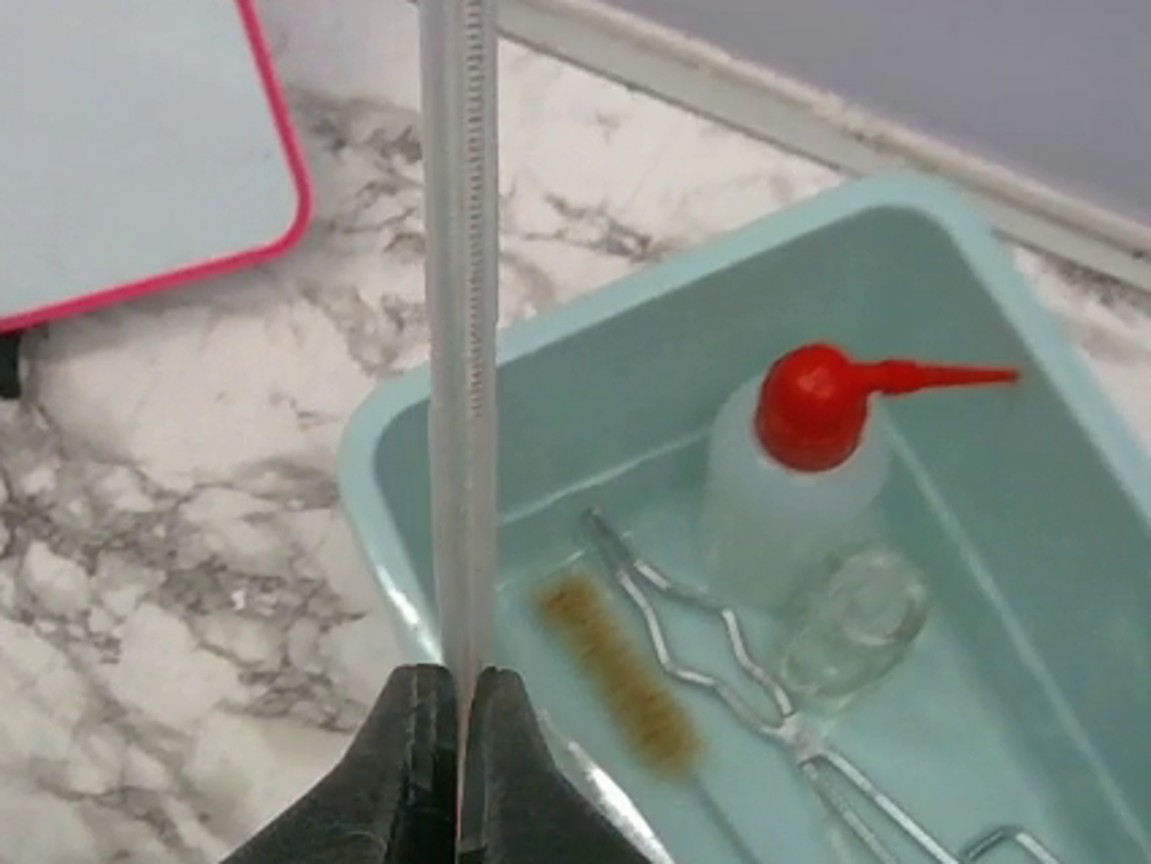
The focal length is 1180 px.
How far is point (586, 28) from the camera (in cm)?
58.3
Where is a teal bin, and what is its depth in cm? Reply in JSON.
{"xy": [1098, 710], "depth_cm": 39.0}
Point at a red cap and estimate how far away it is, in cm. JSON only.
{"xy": [819, 385], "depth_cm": 34.2}
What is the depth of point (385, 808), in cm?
9.5
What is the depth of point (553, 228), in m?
0.543
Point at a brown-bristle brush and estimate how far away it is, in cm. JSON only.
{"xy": [572, 602], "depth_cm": 47.2}
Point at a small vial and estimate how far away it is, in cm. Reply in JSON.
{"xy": [859, 608], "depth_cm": 38.0}
